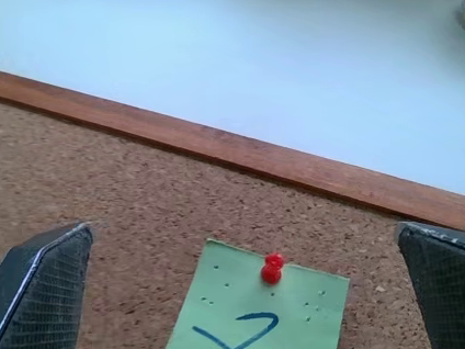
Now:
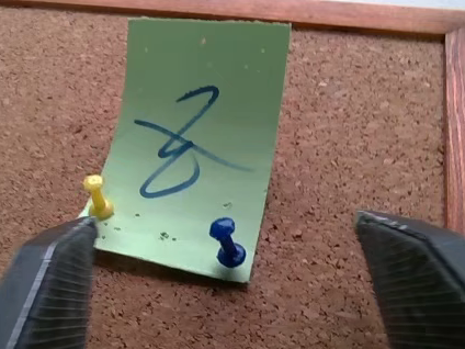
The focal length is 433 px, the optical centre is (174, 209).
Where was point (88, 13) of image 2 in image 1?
[141, 145]
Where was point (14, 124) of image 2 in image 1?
hidden
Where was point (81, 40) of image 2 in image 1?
[134, 182]
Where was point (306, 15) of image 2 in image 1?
[367, 192]
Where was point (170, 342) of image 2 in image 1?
out of view
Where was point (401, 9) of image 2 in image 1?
[463, 199]
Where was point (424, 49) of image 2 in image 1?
out of view
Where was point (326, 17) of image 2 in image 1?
[386, 197]
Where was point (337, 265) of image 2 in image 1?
out of view
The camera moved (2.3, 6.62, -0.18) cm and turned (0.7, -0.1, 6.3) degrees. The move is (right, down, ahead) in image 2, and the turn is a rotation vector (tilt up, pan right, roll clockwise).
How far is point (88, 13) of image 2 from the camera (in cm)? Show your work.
Same point in image 1: (141, 145)
Lens distortion: small
Corrected for the turn = (141, 145) rotated by (-0.7, 0.1, -6.3) degrees = (135, 154)
Parallax in y = 154 − 13 = 141 px
Pixels from centre = 154 − 209 = -55 px
Depth = (focal length × move down − pixels from centre × move ahead) ÷ parallax = (433 × 6.62 − (-55) × (-0.18)) ÷ 141 = (2866.46 − 9.9) ÷ 141 = 2856.56 ÷ 141 = 20.3 cm
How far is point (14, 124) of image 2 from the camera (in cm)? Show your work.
Same point in image 1: hidden, so can't triangulate
Depth by eye ≈ 15.7 cm
